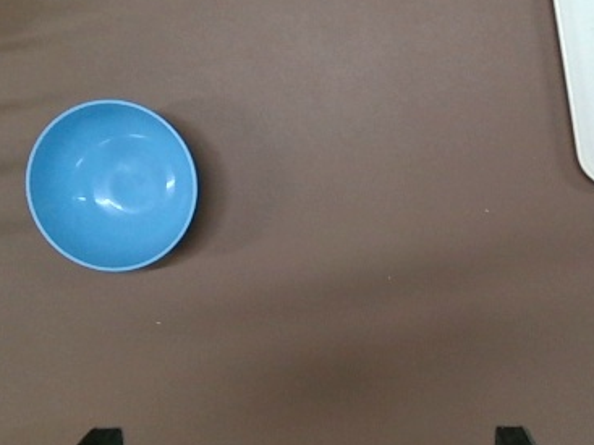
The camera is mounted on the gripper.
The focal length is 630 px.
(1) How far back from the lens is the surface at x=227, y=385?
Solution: Roughly 56.0 centimetres
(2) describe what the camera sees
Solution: A shiny blue bowl sits on a brown surface, with the rounded corner of a white object at the upper right and two dark gripper tips at the bottom edge.
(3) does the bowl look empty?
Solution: Yes, it looks empty.
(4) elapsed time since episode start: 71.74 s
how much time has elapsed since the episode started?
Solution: 71.74 s have elapsed since the episode started.
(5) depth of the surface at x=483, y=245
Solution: Roughly 52.7 centimetres
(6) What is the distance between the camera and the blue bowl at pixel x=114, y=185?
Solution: Roughly 53.9 centimetres
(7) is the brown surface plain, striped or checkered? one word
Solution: Plain
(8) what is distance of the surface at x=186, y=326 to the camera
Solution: Roughly 55.8 centimetres
